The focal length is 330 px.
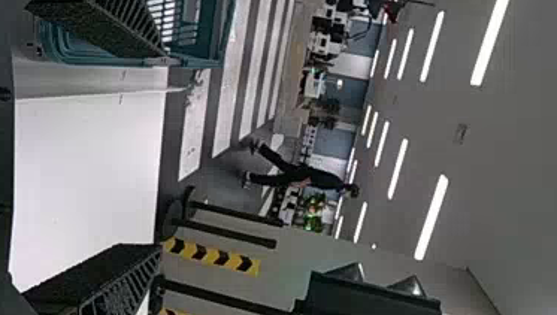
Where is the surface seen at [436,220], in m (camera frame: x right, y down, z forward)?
(2.004, 0.794, 4.055)

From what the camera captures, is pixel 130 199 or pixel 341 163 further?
pixel 341 163

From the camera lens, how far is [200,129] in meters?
2.88

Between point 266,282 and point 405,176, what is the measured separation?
4095 millimetres

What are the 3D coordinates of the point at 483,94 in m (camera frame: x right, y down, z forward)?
(2.277, -0.699, 3.514)

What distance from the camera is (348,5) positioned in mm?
9231

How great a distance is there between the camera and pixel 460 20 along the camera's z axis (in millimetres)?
4725

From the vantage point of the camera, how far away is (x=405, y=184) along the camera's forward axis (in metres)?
5.76

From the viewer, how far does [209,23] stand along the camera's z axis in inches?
17.12

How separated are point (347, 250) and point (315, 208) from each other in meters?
8.42

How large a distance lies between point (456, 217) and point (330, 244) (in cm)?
155.7

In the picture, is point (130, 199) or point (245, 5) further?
point (245, 5)

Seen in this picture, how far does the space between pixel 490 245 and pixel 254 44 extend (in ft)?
10.61

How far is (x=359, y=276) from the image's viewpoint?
1.93 m

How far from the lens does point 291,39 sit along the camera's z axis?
254.81 inches

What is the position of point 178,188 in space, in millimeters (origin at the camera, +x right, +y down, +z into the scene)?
(-828, 259, 2709)

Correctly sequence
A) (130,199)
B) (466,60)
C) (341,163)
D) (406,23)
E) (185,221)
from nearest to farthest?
1. (130,199)
2. (185,221)
3. (466,60)
4. (406,23)
5. (341,163)

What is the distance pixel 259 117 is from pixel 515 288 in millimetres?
3763

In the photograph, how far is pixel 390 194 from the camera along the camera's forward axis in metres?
6.59

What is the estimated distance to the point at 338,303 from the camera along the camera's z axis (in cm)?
176.0

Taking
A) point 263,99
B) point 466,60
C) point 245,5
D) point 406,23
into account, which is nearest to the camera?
point 245,5

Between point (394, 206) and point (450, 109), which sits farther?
point (394, 206)

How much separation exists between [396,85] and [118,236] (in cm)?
880.4
